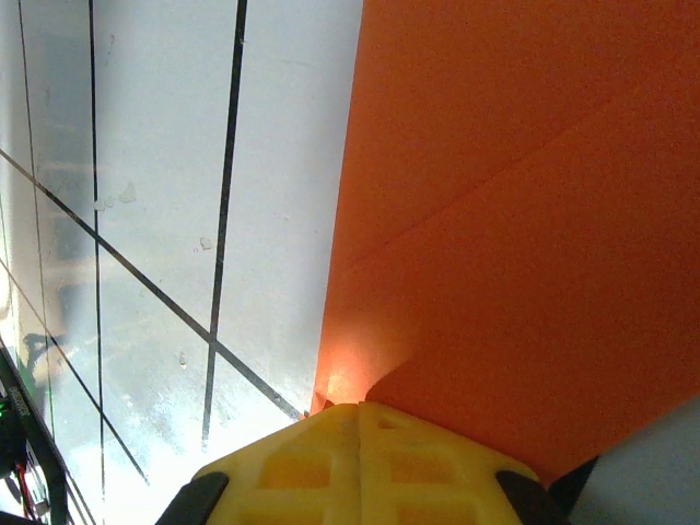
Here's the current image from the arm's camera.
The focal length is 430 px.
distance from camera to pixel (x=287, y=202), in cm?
10.2

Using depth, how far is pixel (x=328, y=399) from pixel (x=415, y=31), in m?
0.075

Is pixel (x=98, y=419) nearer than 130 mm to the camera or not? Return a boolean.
false

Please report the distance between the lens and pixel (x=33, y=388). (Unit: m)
0.351

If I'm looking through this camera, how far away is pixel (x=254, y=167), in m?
0.108

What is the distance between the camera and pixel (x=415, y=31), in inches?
2.7

